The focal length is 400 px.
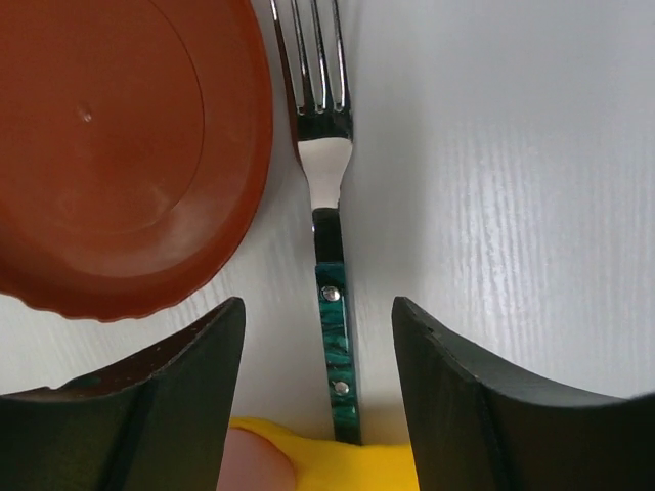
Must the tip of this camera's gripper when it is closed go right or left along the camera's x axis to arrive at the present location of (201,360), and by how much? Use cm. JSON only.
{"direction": "left", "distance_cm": 2.6}

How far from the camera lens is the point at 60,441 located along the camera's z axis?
5.0 cm

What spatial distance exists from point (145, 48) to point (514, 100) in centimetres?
13.9

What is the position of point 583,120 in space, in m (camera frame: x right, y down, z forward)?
(0.090, -0.045, 0.139)

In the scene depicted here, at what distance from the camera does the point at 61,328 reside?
206mm

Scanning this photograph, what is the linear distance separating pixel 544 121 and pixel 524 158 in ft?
0.046

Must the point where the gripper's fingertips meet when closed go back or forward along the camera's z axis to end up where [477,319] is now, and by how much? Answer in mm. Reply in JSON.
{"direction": "forward", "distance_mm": 20}

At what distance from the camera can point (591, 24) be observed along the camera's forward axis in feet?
0.428

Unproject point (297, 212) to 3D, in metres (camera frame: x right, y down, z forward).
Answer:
(-0.012, -0.015, 0.166)

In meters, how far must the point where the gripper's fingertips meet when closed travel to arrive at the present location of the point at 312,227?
0.034

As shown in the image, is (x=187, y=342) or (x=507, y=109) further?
(x=507, y=109)

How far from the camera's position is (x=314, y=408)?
19.6 cm

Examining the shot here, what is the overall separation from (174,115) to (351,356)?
0.125 m

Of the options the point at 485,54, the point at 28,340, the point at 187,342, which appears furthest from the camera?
the point at 28,340

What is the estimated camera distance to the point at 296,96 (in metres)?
0.150

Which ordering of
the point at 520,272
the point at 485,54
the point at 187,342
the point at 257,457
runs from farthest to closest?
the point at 257,457 → the point at 520,272 → the point at 485,54 → the point at 187,342

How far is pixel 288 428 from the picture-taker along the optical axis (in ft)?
0.664

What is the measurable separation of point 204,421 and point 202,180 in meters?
0.101

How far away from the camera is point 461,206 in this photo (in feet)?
0.511

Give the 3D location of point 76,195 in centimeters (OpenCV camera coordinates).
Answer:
(-11.3, -2.4, 17.9)

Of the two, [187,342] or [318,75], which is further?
[318,75]

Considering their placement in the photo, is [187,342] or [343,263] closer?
[187,342]

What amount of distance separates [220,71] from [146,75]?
0.104 ft

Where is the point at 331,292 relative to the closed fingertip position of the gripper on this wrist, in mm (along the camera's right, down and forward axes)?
(5, -2, 16)

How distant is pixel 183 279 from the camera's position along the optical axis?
17.5cm

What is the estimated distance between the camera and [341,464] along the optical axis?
19.9cm

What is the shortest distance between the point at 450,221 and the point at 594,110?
0.061 m
